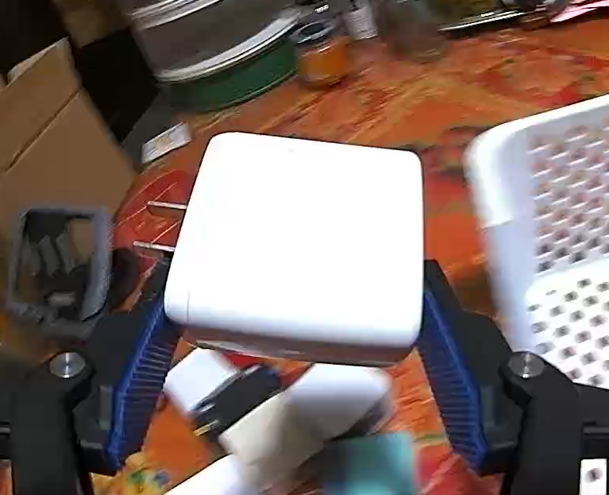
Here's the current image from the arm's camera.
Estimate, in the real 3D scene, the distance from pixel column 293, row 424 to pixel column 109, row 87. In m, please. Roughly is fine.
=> 1.13 meters
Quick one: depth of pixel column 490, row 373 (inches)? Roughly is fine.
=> 3 inches
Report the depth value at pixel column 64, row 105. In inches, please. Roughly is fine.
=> 19 inches
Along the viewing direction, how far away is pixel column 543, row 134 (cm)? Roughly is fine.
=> 23 centimeters
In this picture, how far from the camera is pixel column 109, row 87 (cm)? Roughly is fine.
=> 115 centimeters
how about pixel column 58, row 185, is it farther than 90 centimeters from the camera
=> No
